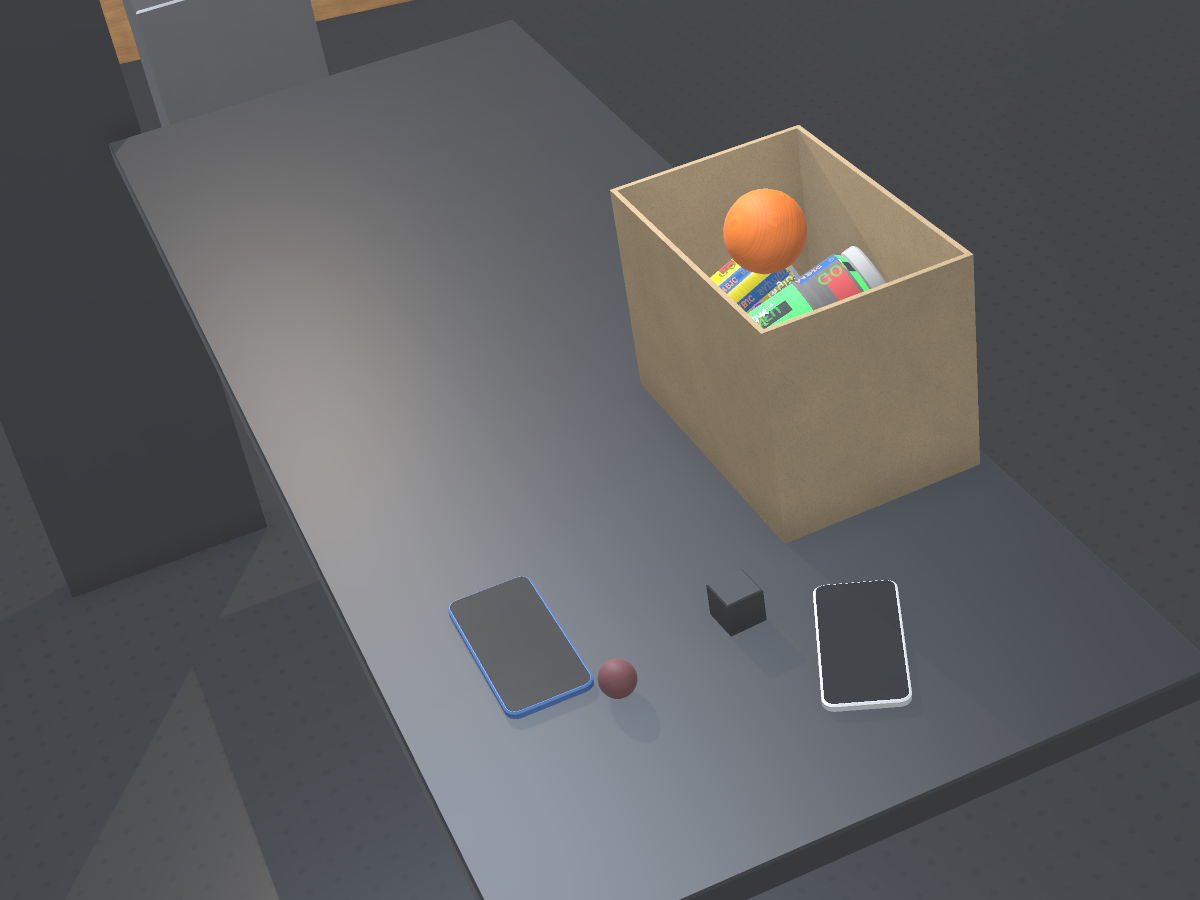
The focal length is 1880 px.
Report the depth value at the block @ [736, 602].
approx. 1.54 m
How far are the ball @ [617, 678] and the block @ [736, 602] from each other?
approx. 0.12 m
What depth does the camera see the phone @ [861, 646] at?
approx. 1.51 m
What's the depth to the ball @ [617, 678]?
approx. 1.50 m
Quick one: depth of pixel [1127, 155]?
approx. 3.51 m
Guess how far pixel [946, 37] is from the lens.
approx. 4.02 m
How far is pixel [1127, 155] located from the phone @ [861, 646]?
approx. 2.26 m
